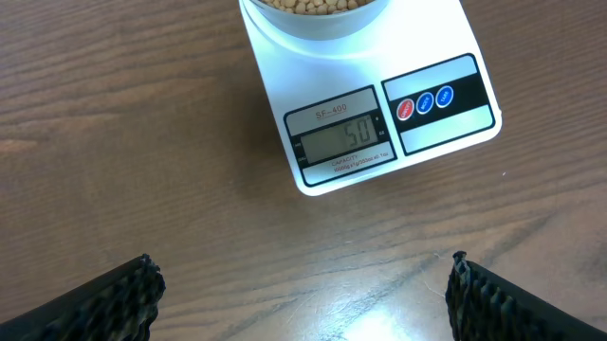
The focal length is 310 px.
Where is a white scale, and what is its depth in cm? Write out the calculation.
Location: (382, 96)
Opposite edges: (270, 100), (473, 36)
Size in pixels = sqrt((473 - 270)**2 + (100 - 36)**2) = 213 px
Real size ~ 15.0 cm
Distance = focal length * real size / size in pixels = 310 * 15.0 / 213 = 21.8 cm
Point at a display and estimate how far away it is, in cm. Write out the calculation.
Location: (351, 135)
Opposite edges: (305, 151), (374, 127)
Size in pixels = sqrt((374 - 305)**2 + (151 - 127)**2) = 73 px
Real size ~ 5.1 cm
Distance = focal length * real size / size in pixels = 310 * 5.1 / 73 = 21.7 cm
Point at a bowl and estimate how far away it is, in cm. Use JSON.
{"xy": [315, 27], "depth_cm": 18.2}
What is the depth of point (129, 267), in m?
0.086
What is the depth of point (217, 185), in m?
0.238
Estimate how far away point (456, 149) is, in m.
0.215
